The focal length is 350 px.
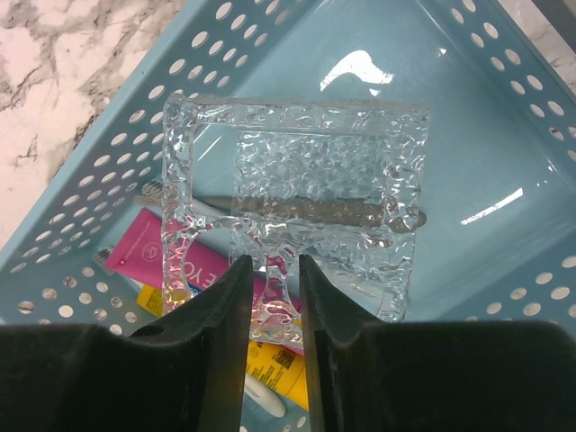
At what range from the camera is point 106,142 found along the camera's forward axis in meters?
0.157

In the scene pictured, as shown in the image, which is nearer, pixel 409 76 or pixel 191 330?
pixel 191 330

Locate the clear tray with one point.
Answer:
(297, 207)

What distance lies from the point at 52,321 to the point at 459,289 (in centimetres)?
24.8

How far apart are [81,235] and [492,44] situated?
0.253 m

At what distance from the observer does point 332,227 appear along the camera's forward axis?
0.140 meters

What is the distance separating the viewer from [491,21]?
0.143 m

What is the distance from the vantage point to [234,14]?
14.6 cm

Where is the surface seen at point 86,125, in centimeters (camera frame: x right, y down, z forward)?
(-14.2, -6.5, 24.3)

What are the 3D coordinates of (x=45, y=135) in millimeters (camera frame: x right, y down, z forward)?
(-177, -60, 252)

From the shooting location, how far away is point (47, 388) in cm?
3.1

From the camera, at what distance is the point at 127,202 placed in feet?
0.781

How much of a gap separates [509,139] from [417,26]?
0.078m

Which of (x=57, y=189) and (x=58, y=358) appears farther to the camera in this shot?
(x=57, y=189)

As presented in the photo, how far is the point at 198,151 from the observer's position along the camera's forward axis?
0.739 feet

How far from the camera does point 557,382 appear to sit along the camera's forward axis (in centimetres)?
3.0

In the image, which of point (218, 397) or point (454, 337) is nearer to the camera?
point (454, 337)

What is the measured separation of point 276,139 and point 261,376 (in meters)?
0.165
